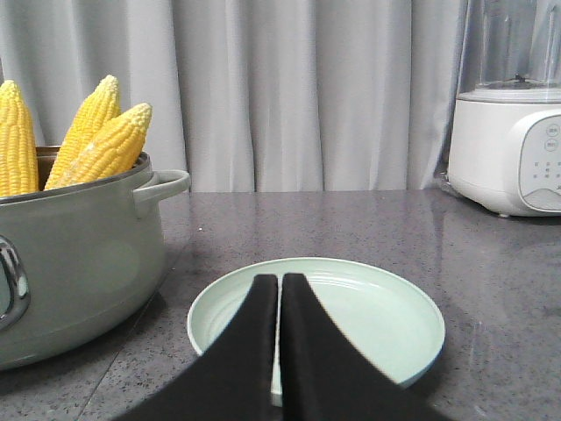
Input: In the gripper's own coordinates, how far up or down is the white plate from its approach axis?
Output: down by 15.4 centimeters
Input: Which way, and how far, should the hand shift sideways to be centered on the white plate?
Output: right by 9.4 centimeters
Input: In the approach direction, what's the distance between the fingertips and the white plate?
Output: ~19.6 centimeters
